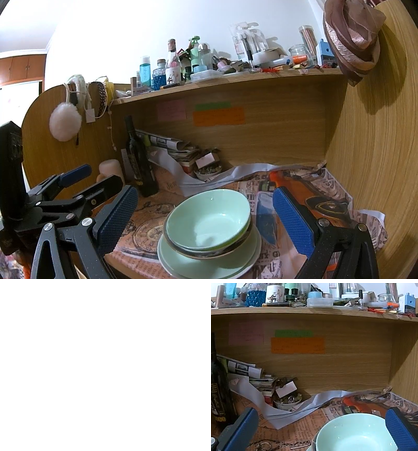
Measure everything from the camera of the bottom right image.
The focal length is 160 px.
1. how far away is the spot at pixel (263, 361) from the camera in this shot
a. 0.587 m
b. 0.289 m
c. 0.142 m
a
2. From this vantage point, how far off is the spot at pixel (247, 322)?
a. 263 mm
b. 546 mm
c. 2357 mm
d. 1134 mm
b
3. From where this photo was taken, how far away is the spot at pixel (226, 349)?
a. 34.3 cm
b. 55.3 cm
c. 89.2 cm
b
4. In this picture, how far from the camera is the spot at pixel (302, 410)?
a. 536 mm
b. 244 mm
a
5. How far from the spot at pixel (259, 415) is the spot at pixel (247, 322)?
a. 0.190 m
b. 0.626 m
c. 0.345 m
c
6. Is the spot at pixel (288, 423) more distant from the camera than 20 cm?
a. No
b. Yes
b
